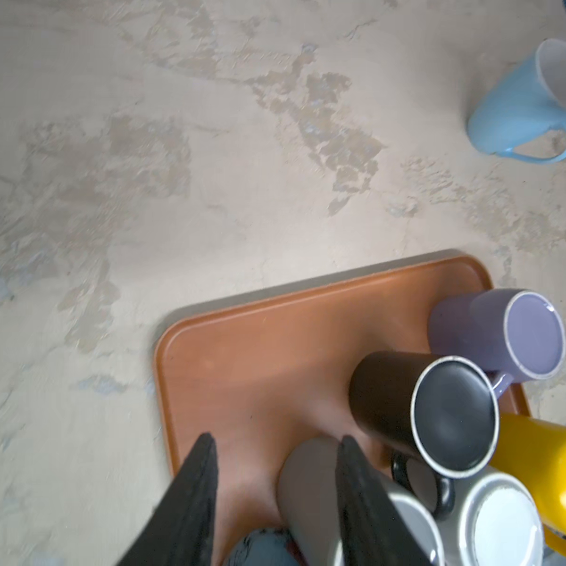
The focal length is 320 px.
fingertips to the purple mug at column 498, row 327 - 26 centimeters
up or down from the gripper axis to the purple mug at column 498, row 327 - down
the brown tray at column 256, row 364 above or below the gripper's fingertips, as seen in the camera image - above
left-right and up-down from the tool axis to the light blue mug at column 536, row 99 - right 27 centimeters, up 9 centimeters
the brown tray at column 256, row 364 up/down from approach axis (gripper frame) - down 12 centimeters
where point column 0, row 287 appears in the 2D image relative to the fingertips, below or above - above
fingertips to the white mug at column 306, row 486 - 18 centimeters
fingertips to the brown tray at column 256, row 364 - 21 centimeters
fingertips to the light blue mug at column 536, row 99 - 43 centimeters
